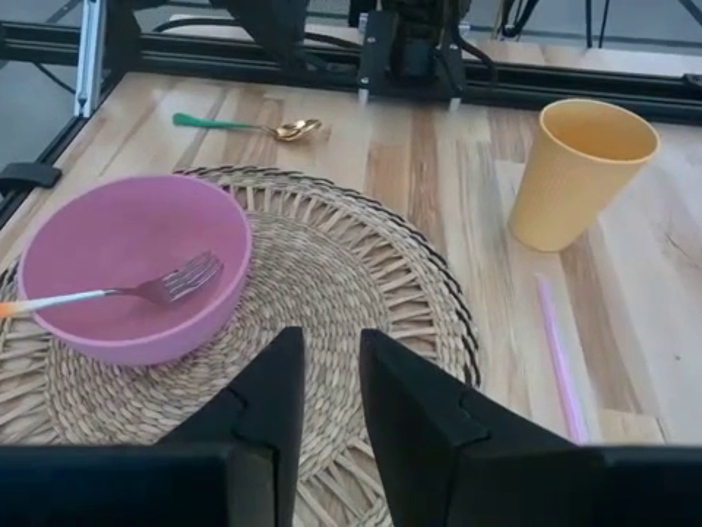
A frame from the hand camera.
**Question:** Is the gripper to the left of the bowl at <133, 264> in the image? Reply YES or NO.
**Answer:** NO

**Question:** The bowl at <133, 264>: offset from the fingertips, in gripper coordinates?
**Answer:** 12.8 cm left; 7.0 cm down; 24.5 cm forward

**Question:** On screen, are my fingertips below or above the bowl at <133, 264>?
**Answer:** below

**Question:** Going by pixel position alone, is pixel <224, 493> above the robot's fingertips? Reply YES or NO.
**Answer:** NO

